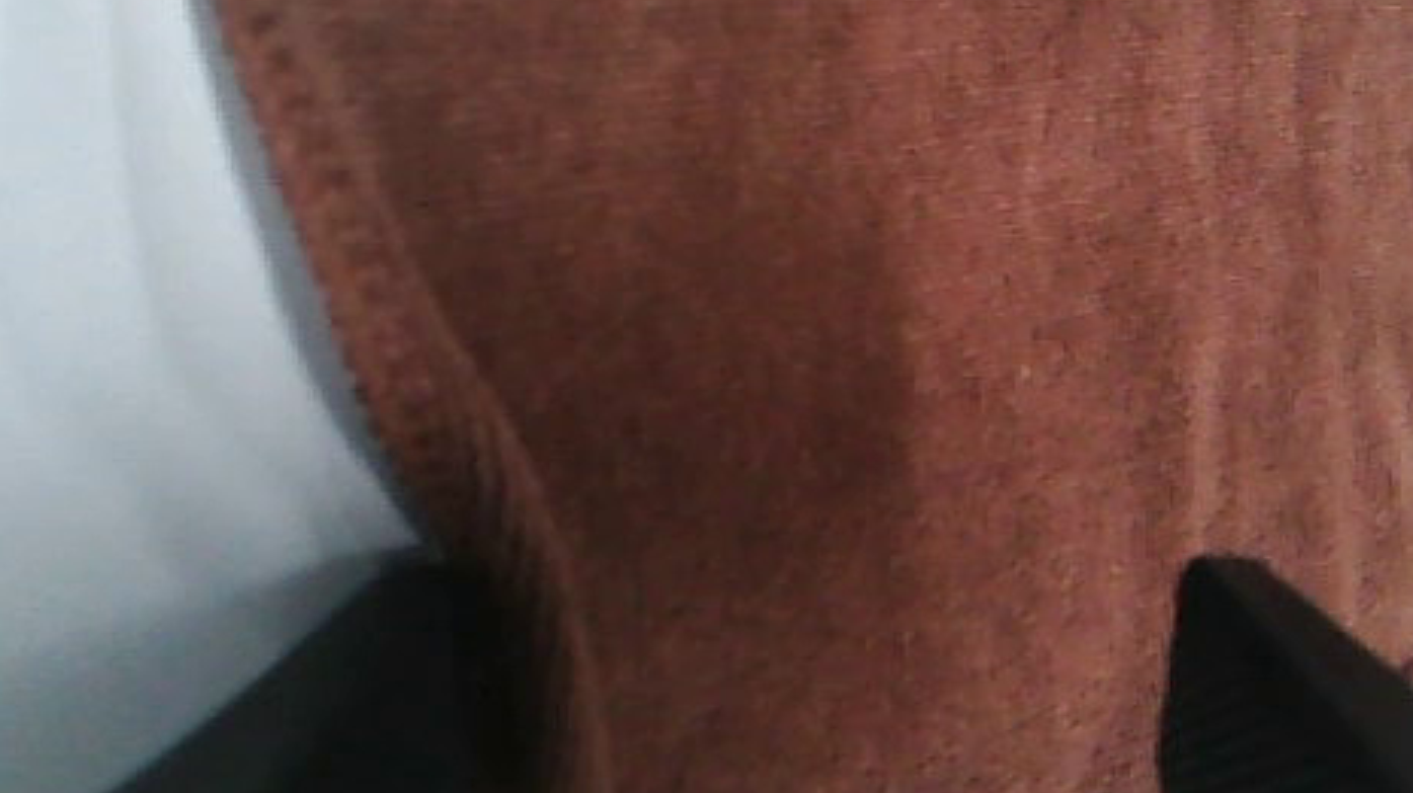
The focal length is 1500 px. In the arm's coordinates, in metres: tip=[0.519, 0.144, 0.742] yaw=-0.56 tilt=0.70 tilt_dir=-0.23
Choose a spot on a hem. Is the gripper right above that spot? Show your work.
Hem: at (305, 189)
Where the gripper would land: (647, 582)
Gap right in the image ≈ -0.031 m
Gap up in the image ≈ 0.037 m
Image right, in the arm's axes = (cos(yaw), sin(yaw)) = (cos(-0.56), sin(-0.56)) = (0.847, -0.531)
Image up, in the arm's axes = (-sin(yaw), cos(yaw)) = (0.531, 0.847)
Move = gap right * image right + gap up * image up = -0.031 * (0.847, -0.531) + 0.037 * (0.531, 0.847) = (-0.007, 0.048) m
Target = tip + move = (0.519, 0.144) + (-0.007, 0.048) = (0.512, 0.192) m
Length of the move = sqrt((-0.007)^2 + 0.048^2) = 0.049 m
Lined up (within 0.02 m)? 0.049 >= 0.02, so no
